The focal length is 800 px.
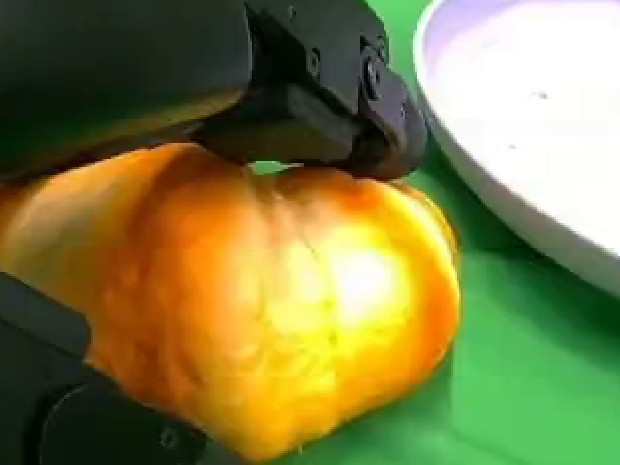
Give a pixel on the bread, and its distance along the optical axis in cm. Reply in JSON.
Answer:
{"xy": [256, 300], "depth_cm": 12.8}

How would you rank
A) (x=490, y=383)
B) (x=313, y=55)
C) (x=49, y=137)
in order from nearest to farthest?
1. (x=49, y=137)
2. (x=313, y=55)
3. (x=490, y=383)

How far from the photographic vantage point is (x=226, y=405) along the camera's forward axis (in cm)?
12.4

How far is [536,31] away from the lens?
29.2cm

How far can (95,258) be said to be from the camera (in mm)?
126

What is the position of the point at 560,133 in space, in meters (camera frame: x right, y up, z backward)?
(0.077, 0.030, -0.255)

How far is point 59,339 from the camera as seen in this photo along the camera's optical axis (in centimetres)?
9.5

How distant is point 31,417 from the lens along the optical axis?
0.09m

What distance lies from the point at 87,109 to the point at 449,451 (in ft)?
0.37

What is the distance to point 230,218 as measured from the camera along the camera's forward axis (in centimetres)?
12.8

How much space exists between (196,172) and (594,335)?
11.2 cm

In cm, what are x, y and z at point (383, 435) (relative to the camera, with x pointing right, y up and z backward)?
(1.5, -4.2, -16.2)

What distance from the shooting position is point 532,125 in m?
0.26

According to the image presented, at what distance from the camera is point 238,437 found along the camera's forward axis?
126 mm

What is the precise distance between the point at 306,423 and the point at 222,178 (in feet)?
0.14

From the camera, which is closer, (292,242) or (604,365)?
(292,242)

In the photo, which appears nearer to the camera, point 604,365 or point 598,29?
point 604,365
